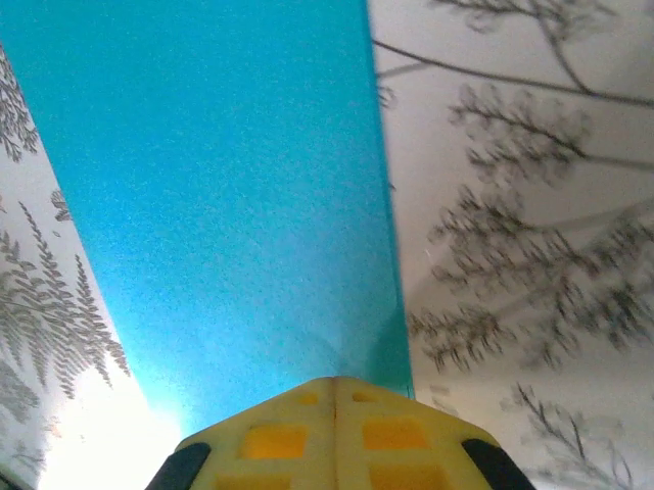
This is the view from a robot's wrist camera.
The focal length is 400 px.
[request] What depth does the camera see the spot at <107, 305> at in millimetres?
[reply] Around 133 mm
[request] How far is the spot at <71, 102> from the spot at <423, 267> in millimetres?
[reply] Around 97 mm
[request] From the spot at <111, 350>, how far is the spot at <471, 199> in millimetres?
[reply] Around 138 mm
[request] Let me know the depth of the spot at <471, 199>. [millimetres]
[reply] Around 64 mm
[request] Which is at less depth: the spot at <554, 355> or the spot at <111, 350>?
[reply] The spot at <554, 355>
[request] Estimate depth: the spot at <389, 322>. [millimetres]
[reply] Around 81 mm
